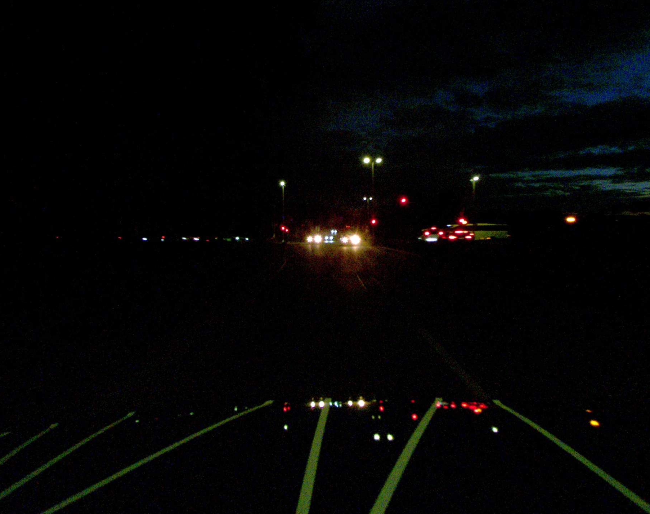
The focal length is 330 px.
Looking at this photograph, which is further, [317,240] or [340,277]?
[317,240]

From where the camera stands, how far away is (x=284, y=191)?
2449 inches

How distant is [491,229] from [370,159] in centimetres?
3390

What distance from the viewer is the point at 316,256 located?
21.2m

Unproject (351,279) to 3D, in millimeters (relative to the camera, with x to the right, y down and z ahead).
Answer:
(898, 738, 10978)

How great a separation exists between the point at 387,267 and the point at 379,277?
231 centimetres

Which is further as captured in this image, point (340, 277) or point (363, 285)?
point (340, 277)

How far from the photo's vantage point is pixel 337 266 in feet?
49.7

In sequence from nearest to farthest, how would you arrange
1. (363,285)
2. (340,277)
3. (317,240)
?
(363,285), (340,277), (317,240)

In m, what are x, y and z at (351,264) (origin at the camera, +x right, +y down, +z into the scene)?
(1.26, 0.32, 15.47)

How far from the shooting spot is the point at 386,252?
70.8 feet

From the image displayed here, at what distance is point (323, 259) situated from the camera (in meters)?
19.0

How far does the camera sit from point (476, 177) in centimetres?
5727

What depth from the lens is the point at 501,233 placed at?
2480 inches

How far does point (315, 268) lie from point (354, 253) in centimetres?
775

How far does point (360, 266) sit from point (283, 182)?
50.1 metres

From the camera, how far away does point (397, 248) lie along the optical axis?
912 inches

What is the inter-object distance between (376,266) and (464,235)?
16.5m

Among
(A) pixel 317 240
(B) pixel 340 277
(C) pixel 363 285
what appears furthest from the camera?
(A) pixel 317 240

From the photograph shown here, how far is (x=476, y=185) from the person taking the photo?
57378 millimetres

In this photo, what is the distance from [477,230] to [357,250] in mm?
47648

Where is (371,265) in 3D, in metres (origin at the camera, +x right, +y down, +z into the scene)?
(2.08, 0.37, 14.71)
